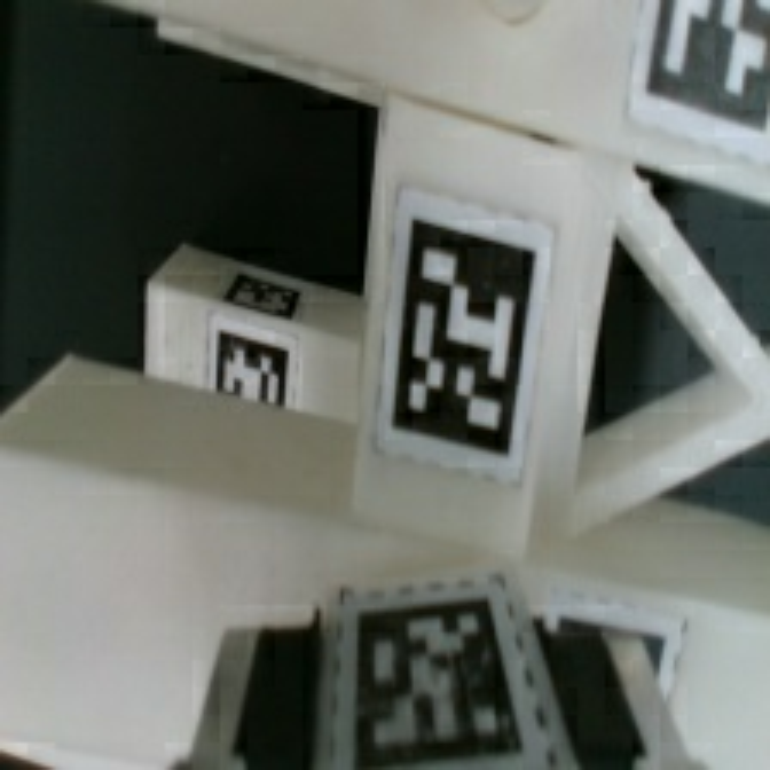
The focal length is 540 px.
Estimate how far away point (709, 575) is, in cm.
10.2
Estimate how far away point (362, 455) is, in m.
0.089
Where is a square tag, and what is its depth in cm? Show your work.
Pixel: (469, 283)
Edges: (385, 325), (535, 345)
Size in the image = √((535 - 385)² + (345 - 325)²) = 151 px
Actual size ≈ 2.4 cm
Distance = focal length · actual size / size in the image = 540 · 2.4 / 151 = 8.6 cm
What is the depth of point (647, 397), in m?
0.195
